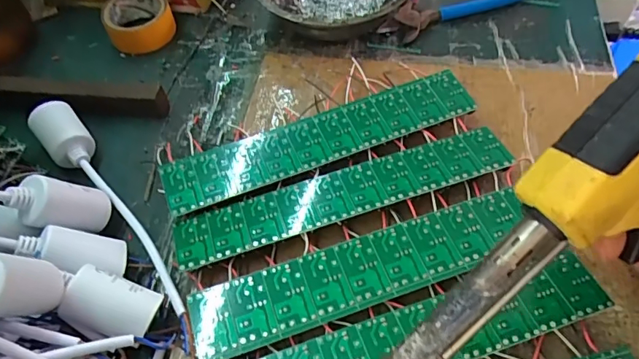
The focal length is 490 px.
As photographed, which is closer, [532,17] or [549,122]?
[549,122]

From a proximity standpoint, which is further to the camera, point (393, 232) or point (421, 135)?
point (421, 135)

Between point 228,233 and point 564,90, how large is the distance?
25.2 cm

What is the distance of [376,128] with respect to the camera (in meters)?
0.31

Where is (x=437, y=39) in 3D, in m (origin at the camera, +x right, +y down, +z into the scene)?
(0.093, -0.111, 0.384)

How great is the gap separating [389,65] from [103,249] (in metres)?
0.23

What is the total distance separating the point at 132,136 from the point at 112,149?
1.6 centimetres

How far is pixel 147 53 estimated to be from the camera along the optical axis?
15.36 inches

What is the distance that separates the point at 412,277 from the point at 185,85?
22.9 centimetres

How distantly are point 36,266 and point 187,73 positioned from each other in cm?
19.6

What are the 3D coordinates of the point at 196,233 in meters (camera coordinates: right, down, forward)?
(-0.070, 0.030, 0.276)

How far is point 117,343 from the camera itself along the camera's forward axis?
0.22m

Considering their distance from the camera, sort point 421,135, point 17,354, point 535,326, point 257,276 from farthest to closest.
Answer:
point 421,135 > point 257,276 > point 535,326 > point 17,354

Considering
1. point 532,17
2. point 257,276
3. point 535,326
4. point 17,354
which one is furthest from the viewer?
point 532,17

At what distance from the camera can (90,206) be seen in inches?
11.03

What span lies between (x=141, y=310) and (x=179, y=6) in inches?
10.99

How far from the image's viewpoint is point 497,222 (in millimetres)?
269

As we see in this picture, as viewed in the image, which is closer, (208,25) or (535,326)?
(535,326)

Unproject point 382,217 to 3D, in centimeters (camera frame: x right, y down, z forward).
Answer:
(3.7, 2.2, 28.5)

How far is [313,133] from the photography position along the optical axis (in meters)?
0.31

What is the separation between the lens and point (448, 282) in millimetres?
254

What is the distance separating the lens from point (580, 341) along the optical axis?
241 millimetres

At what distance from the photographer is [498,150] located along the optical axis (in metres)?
0.30
